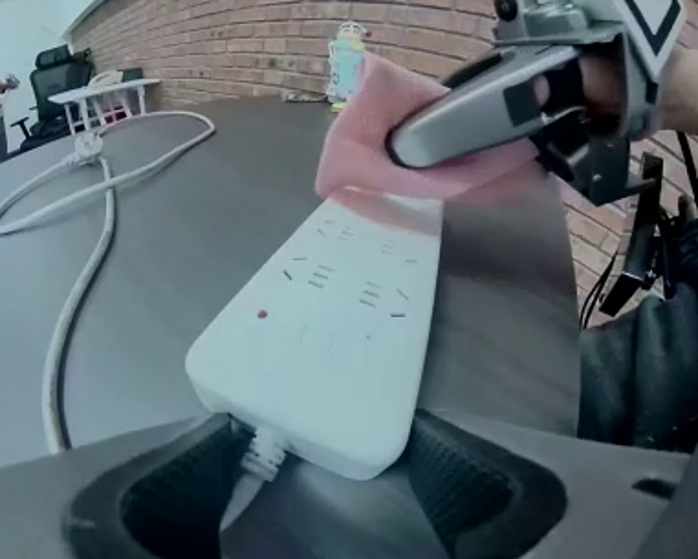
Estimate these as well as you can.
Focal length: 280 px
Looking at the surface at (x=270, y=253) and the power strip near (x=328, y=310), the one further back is the surface at (x=270, y=253).
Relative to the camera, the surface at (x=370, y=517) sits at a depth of 86 millimeters.
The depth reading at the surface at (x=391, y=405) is 92 millimeters.
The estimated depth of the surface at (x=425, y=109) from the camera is 129 millimeters.
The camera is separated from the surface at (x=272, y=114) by 516 millimeters.
